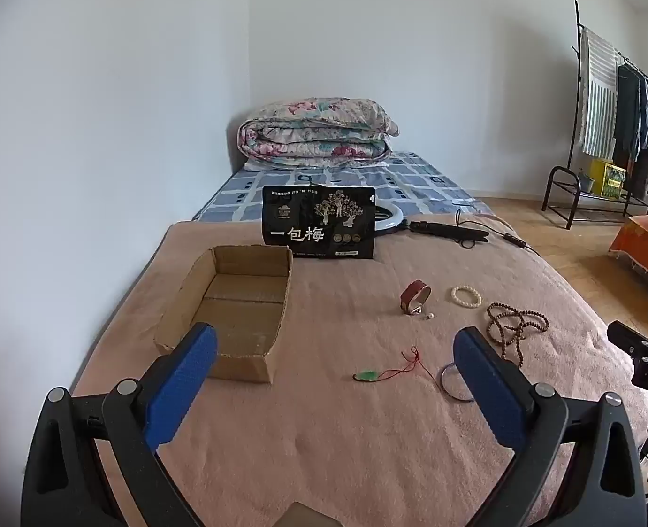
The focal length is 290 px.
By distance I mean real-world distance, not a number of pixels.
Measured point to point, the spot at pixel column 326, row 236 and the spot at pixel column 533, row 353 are 45.8 centimetres apart.
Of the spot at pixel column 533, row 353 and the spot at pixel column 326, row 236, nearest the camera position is the spot at pixel column 533, row 353.
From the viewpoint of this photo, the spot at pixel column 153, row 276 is 54.8 centimetres away.
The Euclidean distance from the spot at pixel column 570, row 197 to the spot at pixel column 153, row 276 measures 283.8 centimetres.
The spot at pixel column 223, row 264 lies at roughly 55.2 centimetres from the camera.
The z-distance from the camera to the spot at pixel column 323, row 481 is 24.7 centimetres.
